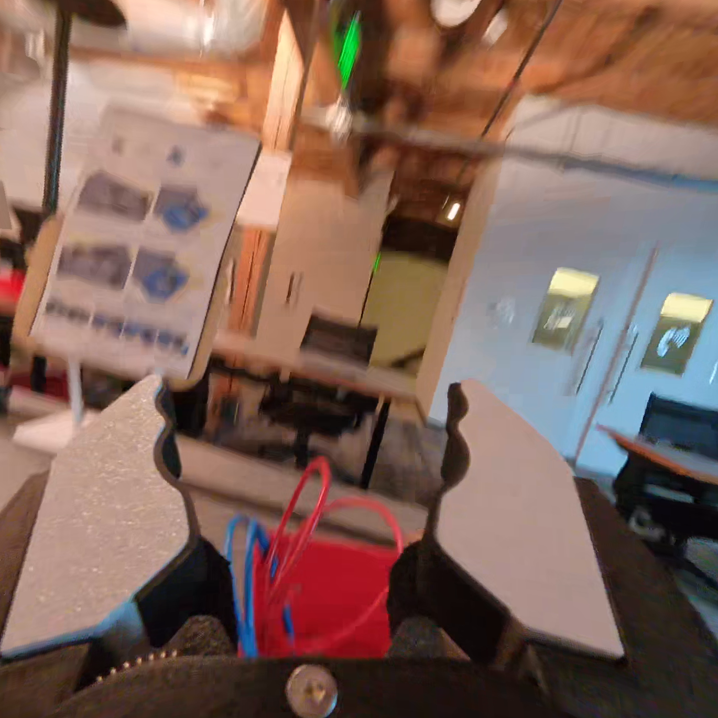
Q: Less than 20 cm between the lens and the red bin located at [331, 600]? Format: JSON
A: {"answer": false}
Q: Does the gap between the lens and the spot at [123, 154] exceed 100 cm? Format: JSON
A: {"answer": false}
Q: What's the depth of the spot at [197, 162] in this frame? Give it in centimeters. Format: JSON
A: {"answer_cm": 72.4}
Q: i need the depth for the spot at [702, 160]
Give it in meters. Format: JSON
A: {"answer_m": 4.518}
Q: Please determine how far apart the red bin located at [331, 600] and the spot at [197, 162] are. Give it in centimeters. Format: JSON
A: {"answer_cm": 70.2}
